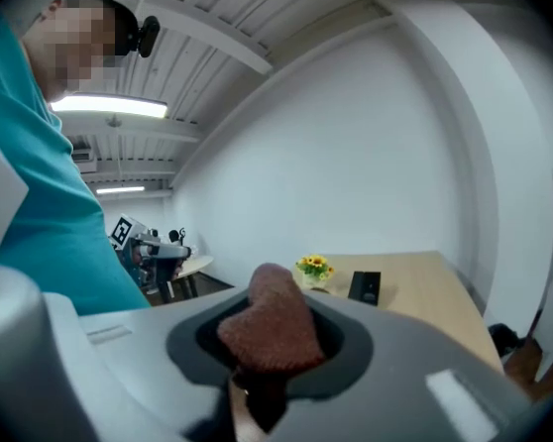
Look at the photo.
From the camera, how far is the surface at [246, 273]?
[A] 4.0 meters
[B] 7.5 meters
[C] 2.1 meters
[D] 14.2 meters
C
Is the surface at [251, 101] at less than 3.7 meters from the camera?
[A] No
[B] Yes
B
Estimate the distance between the camera and the surface at [183, 226].
[A] 6.9 meters
[B] 3.6 meters
B
What distance separates the surface at [323, 189] from the camera?
[A] 4.0 meters
[B] 0.7 meters
[C] 1.2 meters
[D] 2.2 meters
C
Give the depth of the surface at [194, 212] relative to the camera.
[A] 1.5 meters
[B] 3.0 meters
B
Check whether the distance from the camera to the surface at [215, 166] is below 1 meter.
[A] No
[B] Yes
A
The surface at [353, 115] — depth?
[A] 0.9 meters
[B] 0.6 meters
A
Distance from the surface at [323, 189] to the surface at [183, 226]?
[A] 3.7 meters
[B] 1.8 meters
[C] 7.8 meters
A
